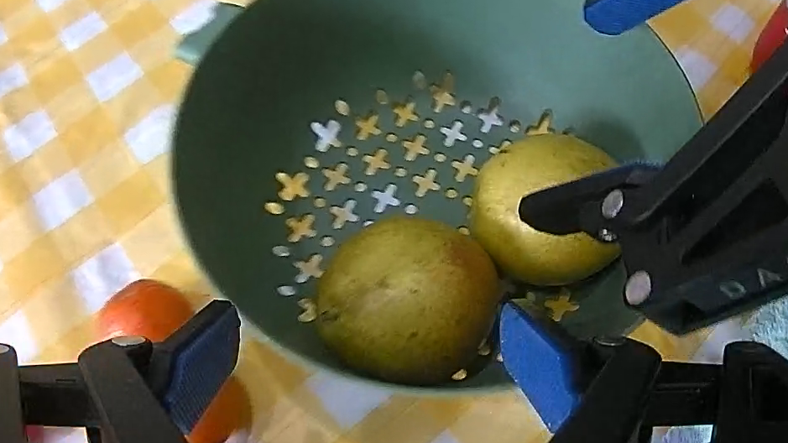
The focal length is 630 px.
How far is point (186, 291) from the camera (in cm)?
27.2
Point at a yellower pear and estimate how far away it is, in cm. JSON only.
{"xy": [517, 171], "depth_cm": 23.1}
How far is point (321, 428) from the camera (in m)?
0.236
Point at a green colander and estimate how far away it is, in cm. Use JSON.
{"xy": [232, 141], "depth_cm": 25.5}
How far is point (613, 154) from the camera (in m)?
0.262
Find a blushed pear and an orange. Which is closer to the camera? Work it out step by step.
Blushed pear: pixel (409, 288), depth: about 20.2 cm
Orange: pixel (140, 309), depth: about 22.7 cm
Compare the depths: 20.2 < 22.7
Answer: blushed pear
